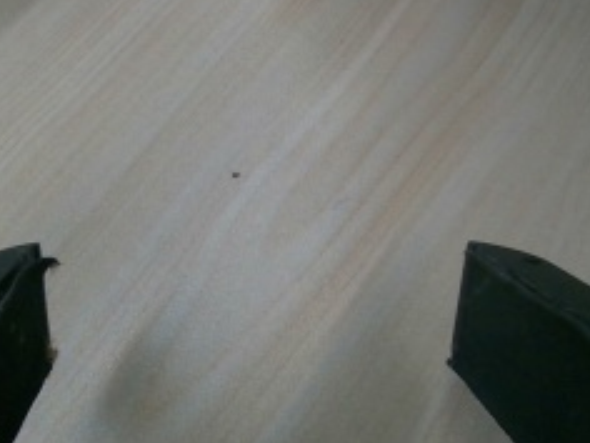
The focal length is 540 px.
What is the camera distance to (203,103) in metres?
0.15

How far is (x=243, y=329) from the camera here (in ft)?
0.41

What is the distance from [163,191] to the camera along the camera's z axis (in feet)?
0.45

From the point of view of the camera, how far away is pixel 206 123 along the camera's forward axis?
0.482ft

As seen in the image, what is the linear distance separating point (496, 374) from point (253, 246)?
0.206 feet

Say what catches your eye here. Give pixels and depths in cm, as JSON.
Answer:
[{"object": "table", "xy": [206, 121], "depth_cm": 14.7}]

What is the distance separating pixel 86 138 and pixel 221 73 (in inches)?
1.67

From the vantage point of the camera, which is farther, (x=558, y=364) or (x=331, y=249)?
(x=331, y=249)

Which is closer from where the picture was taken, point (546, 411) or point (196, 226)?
point (546, 411)

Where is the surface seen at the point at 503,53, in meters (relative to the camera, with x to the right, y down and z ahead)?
(0.054, -0.044, 0.155)

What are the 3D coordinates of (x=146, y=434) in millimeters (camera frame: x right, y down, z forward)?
(-32, 46, 114)

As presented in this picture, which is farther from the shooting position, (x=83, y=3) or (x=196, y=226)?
(x=83, y=3)

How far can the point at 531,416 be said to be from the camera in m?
0.08

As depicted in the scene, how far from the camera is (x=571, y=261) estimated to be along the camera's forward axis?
0.13 metres

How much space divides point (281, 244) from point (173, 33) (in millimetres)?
75

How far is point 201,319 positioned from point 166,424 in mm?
24

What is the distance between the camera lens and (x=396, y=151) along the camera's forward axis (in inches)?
5.63

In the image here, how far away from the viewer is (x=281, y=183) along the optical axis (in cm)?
13.9
